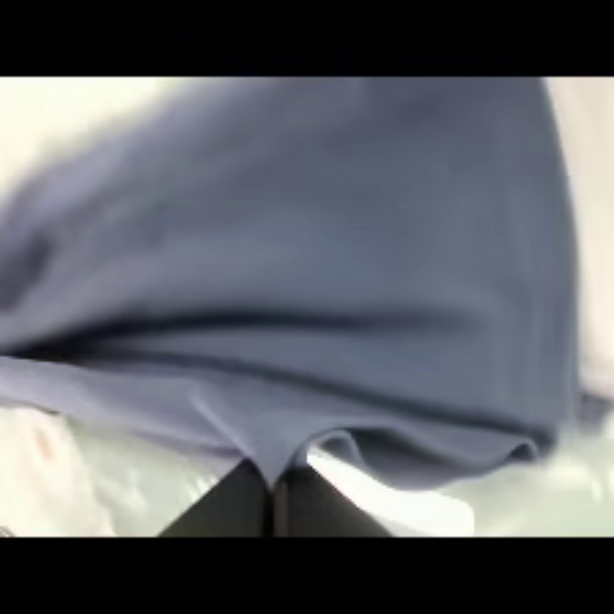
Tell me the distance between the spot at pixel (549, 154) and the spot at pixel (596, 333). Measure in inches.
Approximately 2.4 inches

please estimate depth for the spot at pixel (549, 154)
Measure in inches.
Approximately 7.9 inches

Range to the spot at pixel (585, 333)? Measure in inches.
Approximately 8.4 inches

